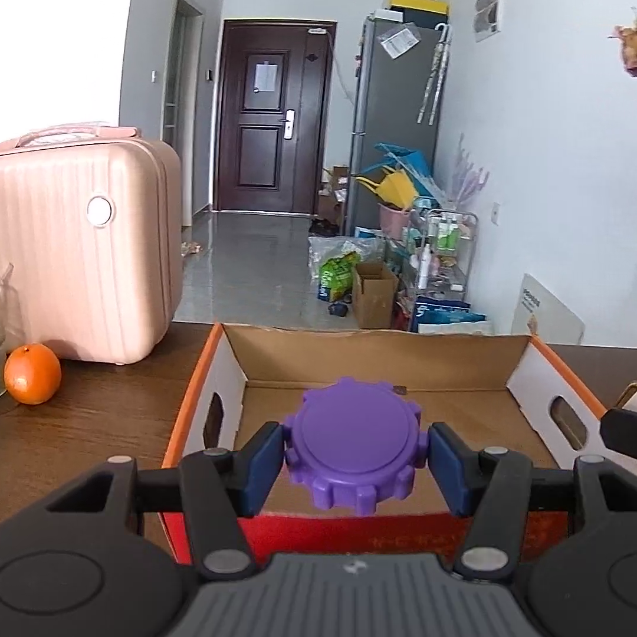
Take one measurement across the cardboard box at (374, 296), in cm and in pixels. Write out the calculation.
True size ≈ 22.9 cm
Edges: (352, 296), (394, 296)
Apparent size = 394 - 352 = 42 px
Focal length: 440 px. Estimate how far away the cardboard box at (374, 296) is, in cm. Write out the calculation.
Distance from the camera = focal length · true size / apparent size = 440 · 22.9 / 42 = 239.9 cm
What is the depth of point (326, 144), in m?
4.356
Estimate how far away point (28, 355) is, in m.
0.339
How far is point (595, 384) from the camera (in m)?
0.509
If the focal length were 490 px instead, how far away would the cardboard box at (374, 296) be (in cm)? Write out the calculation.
Distance from the camera = focal length · true size / apparent size = 490 · 22.9 / 42 = 267.2 cm
